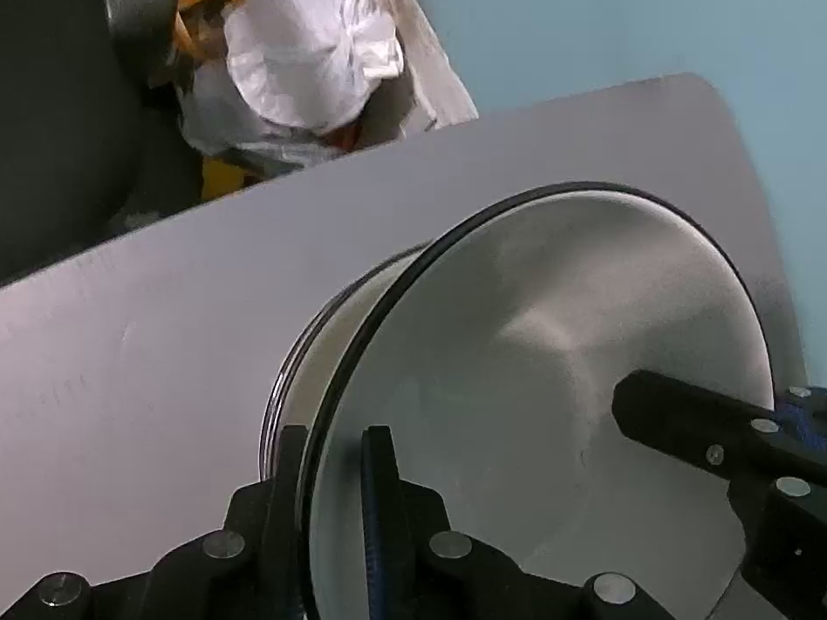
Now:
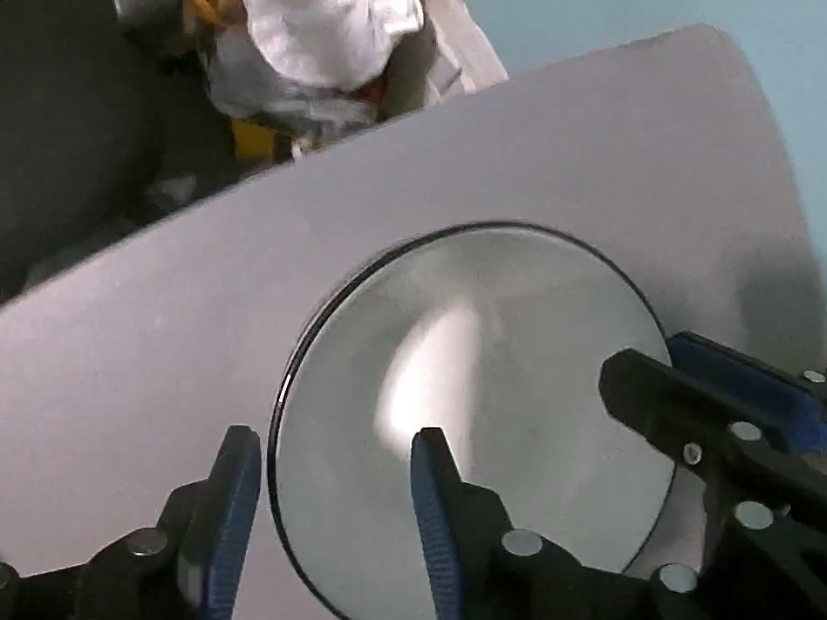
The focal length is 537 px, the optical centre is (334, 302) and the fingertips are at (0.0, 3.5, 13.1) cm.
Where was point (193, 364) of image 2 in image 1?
[166, 379]
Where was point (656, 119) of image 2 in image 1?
[645, 160]
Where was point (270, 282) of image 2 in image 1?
[253, 293]
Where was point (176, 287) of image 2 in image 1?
[153, 296]
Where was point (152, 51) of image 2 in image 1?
[134, 73]
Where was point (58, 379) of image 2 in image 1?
[19, 390]
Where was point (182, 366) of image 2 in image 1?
[154, 381]
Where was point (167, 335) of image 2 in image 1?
[140, 346]
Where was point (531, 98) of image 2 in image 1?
[524, 127]
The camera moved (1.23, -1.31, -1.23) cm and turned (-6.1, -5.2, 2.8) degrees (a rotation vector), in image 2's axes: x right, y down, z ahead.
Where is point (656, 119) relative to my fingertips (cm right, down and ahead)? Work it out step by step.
Match in image 1: (645, 160)
Lens distortion: too large to triangulate
Depth: about 21.7 cm
Right of the camera: about 15.7 cm
Down from the camera: about -8.9 cm
Offset = (right, down, depth) - fingertips = (15.7, -8.9, 21.7) - (0.0, 3.5, 13.1) = (15.7, -12.4, 8.6) cm
Between the fingers? no
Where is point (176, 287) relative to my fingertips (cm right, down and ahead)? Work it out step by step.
Match in image 1: (153, 296)
Lens distortion: small
Without the rotation = (153, 296) rotated by (6.1, 5.2, -2.8) degrees = (203, 247)
Disparity in y = 247 - 287 = -40 px
Pixels from centre = 247 - 302 = -55 px
Depth = (focal length * move down - pixels from centre * move ahead) / disparity = (537 * (-1.31) - (-55) * (-1.23)) / (-40) = (-703.47 - 67.65) / (-40) = -771.12 / (-40) = 19.3 cm
Right of the camera = (x - centre x) * depth / focal length = (176 - 334) * 19.3 / 537 = -5.7 cm
Down from the camera = (y - centre y) * depth / focal length = (287 - 302) * 19.3 / 537 = -0.5 cm
Offset = (right, down, depth) - fingertips = (-5.7, -0.5, 19.3) - (0.0, 3.5, 13.1) = (-5.7, -4.0, 6.2) cm
Between the fingers? no
